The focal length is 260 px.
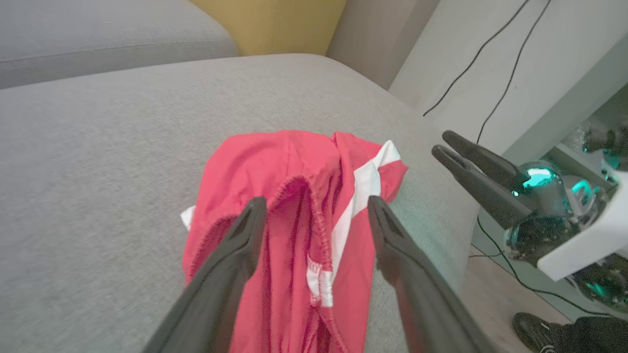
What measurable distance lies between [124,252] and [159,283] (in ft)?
0.106

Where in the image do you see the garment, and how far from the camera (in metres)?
(290,206), 0.185 metres

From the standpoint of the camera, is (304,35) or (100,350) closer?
(100,350)

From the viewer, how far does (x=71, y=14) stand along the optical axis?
405 mm

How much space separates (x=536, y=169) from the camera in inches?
7.93

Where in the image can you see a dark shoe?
(541, 331)

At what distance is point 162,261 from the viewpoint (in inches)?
6.76

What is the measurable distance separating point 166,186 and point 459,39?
38.73 inches

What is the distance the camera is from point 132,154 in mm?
222

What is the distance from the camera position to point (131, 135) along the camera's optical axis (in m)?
0.237

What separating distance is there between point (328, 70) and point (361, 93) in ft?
0.309

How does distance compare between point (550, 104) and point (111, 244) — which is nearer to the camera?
point (111, 244)

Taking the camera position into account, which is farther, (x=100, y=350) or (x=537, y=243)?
(x=537, y=243)

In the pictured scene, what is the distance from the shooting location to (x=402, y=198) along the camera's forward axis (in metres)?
0.330

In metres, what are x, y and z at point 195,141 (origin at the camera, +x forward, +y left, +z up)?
(0.259, 0.120, 0.035)

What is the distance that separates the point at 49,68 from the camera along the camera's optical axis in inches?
14.07

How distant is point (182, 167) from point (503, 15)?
39.07 inches

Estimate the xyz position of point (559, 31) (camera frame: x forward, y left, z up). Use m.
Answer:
(0.704, -0.712, 0.423)

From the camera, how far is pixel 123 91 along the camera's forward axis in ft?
0.932
